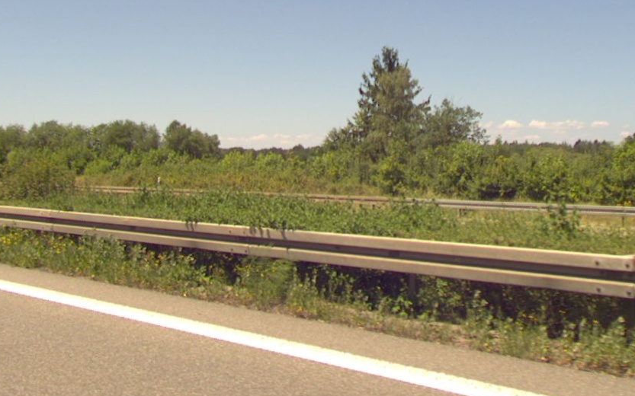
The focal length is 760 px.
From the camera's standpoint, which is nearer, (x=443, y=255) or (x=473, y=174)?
(x=443, y=255)

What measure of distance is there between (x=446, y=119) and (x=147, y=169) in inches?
799

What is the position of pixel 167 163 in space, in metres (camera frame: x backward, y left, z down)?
(-54.05, 10.69, -2.46)

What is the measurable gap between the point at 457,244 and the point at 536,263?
69 cm

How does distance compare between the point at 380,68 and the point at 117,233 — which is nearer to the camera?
the point at 117,233

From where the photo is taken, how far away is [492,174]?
35203 mm

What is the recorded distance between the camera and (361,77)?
77.0 m

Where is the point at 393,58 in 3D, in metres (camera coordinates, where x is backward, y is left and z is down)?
(-77.05, -7.79, -13.91)

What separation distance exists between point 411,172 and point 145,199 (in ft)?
97.3

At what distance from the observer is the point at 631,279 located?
5.55 metres

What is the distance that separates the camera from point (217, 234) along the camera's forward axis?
839cm

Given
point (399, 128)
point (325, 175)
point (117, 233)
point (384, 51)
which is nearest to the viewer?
point (117, 233)

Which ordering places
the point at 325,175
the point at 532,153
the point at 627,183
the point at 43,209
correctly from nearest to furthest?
the point at 43,209, the point at 627,183, the point at 532,153, the point at 325,175

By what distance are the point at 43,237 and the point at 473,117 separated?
4415cm

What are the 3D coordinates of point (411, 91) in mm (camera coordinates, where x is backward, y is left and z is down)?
(-72576, -8988, -10013)

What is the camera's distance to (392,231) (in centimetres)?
739

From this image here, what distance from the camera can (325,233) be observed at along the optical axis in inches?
311

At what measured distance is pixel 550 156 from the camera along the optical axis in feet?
118

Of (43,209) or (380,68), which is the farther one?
(380,68)

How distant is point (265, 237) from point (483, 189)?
94.4ft

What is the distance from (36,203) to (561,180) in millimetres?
25626

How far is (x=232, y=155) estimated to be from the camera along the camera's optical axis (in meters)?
50.0

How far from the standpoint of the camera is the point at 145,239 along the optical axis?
30.4 ft
